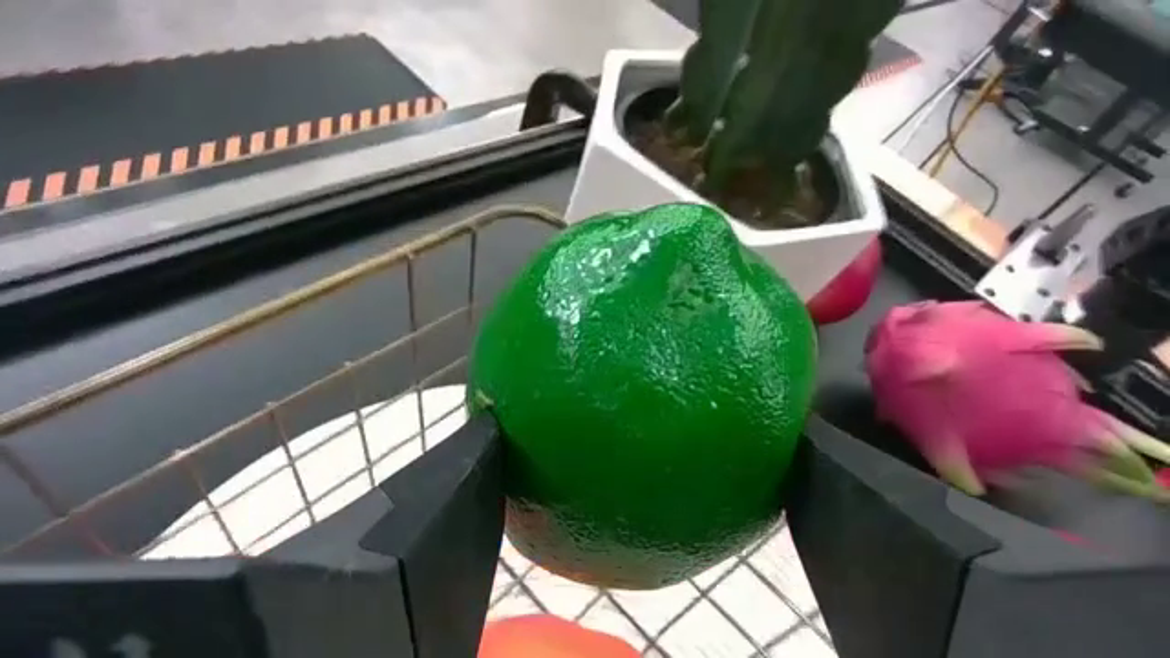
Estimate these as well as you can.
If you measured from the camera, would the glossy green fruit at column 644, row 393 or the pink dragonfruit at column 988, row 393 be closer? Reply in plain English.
Looking at the glossy green fruit at column 644, row 393 and the pink dragonfruit at column 988, row 393, what sits nearer the lens is the glossy green fruit.
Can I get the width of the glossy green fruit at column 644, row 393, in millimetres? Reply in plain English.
To grasp the glossy green fruit at column 644, row 393, the gripper must open about 53 millimetres.
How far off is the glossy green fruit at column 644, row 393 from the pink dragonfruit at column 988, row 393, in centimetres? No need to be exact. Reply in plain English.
distance from the pink dragonfruit at column 988, row 393 to the glossy green fruit at column 644, row 393 is roughly 29 centimetres
